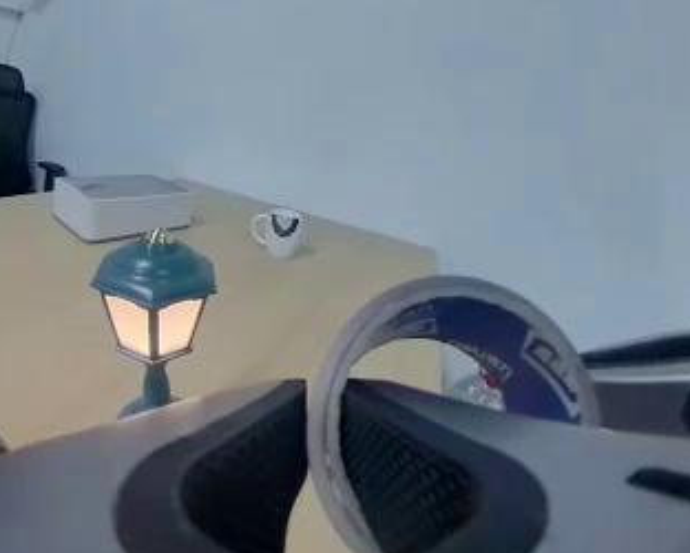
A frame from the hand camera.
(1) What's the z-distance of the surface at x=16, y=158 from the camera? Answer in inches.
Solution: 50.3 inches
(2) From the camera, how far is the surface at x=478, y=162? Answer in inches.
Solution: 36.9 inches
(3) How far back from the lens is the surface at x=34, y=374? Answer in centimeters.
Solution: 25.7 centimeters
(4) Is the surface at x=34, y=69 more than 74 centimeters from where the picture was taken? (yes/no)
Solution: yes
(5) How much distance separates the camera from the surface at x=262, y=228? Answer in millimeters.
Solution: 704 millimeters
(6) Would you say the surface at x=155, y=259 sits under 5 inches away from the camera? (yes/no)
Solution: no
